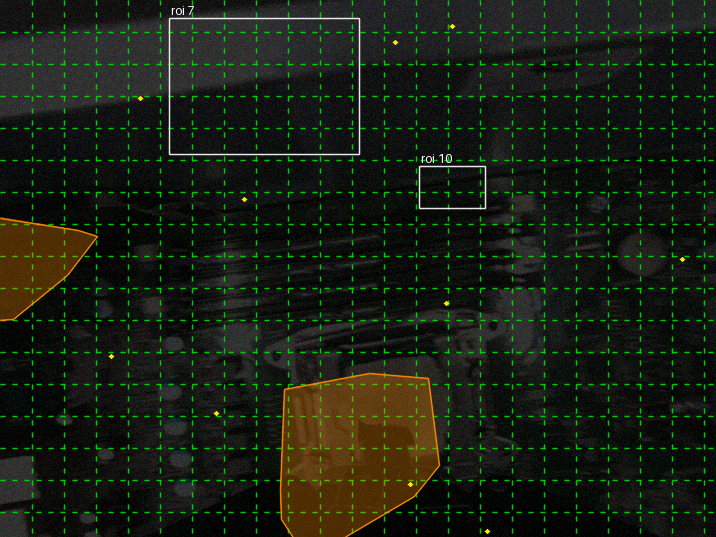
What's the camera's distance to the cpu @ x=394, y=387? Roughly 18.7 cm from the viewpoint.
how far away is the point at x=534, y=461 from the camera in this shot Around 19.8 cm.
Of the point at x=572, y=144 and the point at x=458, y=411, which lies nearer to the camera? The point at x=572, y=144, I think.
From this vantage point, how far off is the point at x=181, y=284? I'd estimate 18.3 cm.
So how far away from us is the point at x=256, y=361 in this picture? I'd estimate 19.2 cm.
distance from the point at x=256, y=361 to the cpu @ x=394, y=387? That's roughly 6.0 cm.
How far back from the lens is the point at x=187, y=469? The camera is 19.3 cm from the point at x=187, y=469.
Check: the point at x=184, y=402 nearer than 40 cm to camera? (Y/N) Y
